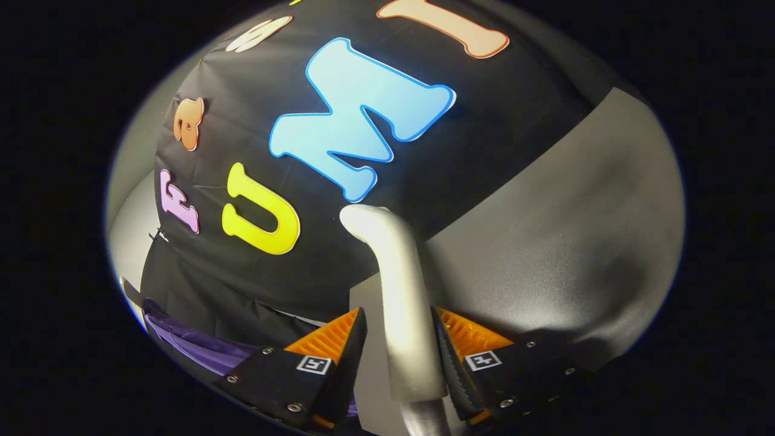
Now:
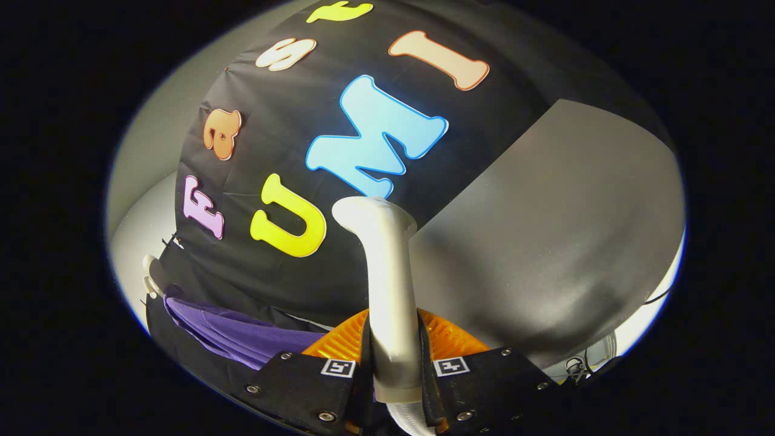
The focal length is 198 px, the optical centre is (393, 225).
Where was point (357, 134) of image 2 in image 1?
[328, 110]
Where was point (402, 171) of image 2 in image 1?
[388, 157]
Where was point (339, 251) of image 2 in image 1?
[317, 249]
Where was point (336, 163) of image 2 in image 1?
[304, 147]
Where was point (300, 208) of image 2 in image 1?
[268, 202]
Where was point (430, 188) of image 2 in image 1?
[426, 180]
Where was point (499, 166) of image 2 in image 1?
[542, 172]
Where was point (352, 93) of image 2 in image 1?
[321, 59]
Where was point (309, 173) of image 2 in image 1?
[274, 161]
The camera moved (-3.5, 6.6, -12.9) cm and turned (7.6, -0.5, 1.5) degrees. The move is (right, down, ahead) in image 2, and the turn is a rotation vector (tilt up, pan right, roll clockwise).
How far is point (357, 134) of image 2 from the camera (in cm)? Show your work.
In image 1: (328, 110)
Lens distortion: too large to triangulate
Estimated depth ≈ 48.8 cm
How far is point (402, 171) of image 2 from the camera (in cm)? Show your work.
In image 1: (388, 157)
Lens distortion: too large to triangulate
Estimated depth ≈ 54.1 cm
